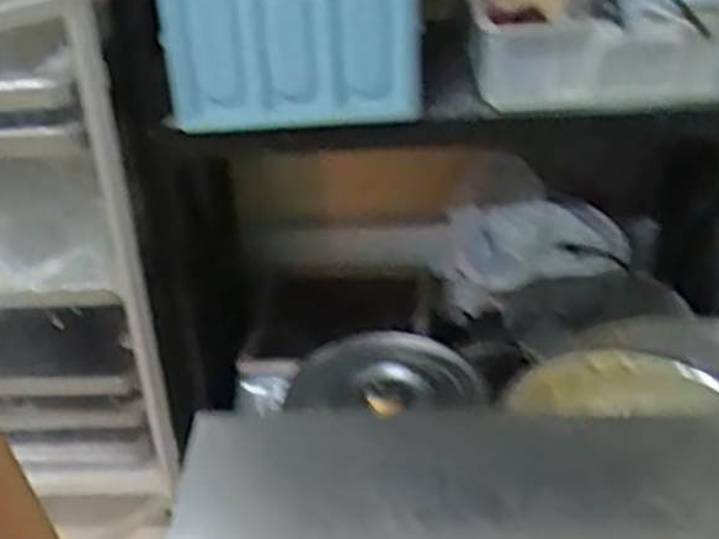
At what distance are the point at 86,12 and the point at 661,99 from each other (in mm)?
829

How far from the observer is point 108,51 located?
1312 millimetres

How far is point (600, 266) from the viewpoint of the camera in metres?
1.78

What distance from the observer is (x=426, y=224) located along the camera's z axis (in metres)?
1.95

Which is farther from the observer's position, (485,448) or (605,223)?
(605,223)

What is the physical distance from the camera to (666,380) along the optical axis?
1210mm

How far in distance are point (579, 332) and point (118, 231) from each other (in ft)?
2.49

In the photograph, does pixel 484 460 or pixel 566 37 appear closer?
pixel 484 460

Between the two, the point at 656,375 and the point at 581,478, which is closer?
the point at 581,478

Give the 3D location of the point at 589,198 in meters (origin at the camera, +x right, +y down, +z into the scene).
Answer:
(0.455, -0.141, 1.824)

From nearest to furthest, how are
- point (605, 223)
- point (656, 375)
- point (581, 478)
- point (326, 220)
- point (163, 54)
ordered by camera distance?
point (581, 478) < point (656, 375) < point (163, 54) < point (605, 223) < point (326, 220)

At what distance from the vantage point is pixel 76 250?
1.38 m

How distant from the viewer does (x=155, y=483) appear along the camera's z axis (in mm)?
1600

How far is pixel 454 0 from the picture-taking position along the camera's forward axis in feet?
5.06

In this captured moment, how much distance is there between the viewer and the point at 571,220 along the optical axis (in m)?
1.84

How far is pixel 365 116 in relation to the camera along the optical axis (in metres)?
1.33

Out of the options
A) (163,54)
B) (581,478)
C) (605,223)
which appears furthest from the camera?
(605,223)

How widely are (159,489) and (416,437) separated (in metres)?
1.01

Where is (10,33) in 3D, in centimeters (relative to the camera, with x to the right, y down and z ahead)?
(-49.4, -33.4, 124.4)

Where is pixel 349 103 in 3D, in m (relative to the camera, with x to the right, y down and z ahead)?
(-0.016, -0.247, 1.341)

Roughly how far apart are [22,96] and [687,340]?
3.525ft

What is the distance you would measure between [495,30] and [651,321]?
517 mm

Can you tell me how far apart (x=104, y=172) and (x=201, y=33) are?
0.25 m
